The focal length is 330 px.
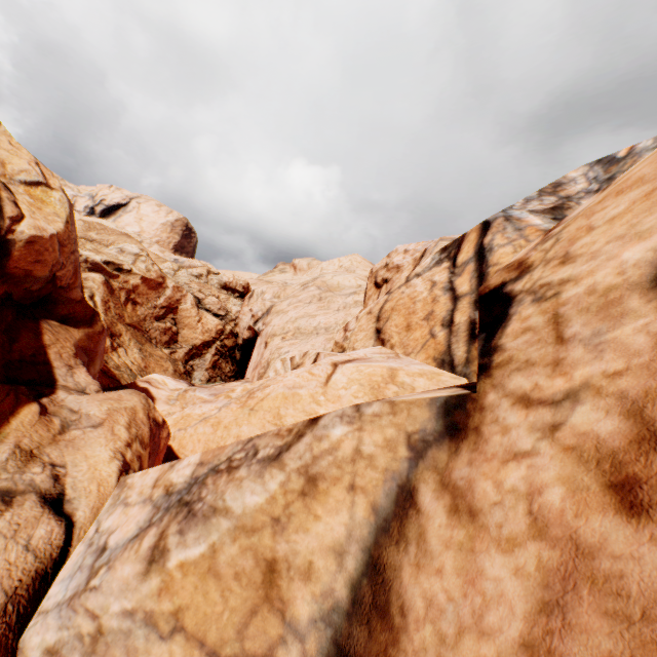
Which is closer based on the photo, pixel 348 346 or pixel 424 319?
pixel 424 319

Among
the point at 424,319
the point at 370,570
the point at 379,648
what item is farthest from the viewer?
the point at 424,319

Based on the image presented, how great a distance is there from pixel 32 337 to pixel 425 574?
9680 millimetres

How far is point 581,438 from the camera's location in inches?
95.4

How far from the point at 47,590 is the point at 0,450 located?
2359mm

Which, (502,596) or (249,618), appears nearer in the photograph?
(502,596)

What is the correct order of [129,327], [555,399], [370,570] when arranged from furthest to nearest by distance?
[129,327]
[370,570]
[555,399]

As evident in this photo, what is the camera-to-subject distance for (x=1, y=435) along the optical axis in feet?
18.6

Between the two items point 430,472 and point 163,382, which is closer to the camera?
point 430,472

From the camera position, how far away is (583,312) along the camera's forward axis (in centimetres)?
315

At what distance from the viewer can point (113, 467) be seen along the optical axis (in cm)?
661

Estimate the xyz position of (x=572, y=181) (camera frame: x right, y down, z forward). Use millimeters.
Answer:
(9440, -5704, 12719)

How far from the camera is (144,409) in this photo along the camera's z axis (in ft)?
28.1

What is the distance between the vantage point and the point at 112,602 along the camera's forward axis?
4.16 m

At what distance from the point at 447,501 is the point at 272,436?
2703mm

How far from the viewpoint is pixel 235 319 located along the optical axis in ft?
101

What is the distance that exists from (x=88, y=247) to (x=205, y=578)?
24618mm

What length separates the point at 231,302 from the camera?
31.6 meters

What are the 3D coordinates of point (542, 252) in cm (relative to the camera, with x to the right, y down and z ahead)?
(303, -108, 464)

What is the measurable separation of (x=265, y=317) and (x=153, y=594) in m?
21.6

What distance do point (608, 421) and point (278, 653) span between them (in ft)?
13.1

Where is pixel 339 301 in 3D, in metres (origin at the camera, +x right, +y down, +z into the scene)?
(0.76, -1.92, 23.23)

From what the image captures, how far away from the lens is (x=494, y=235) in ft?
37.0
